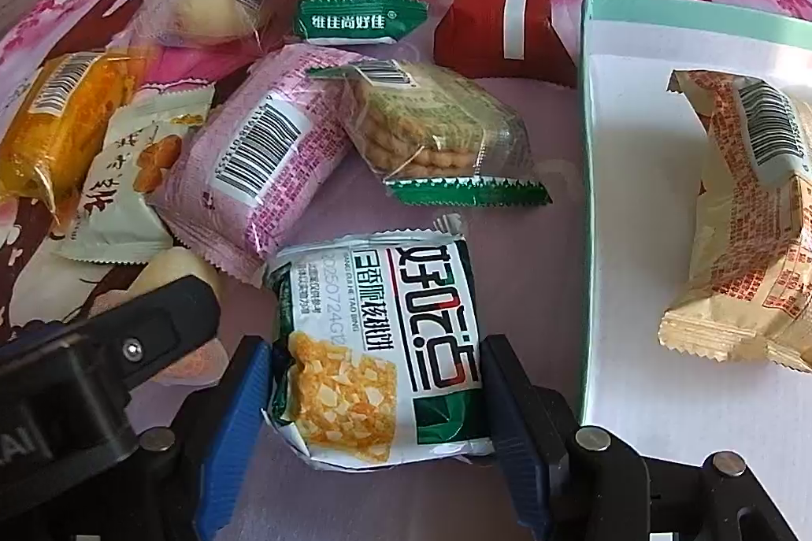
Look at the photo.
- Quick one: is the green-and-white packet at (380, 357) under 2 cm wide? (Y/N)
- N
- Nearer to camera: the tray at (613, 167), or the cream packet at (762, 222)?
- the cream packet
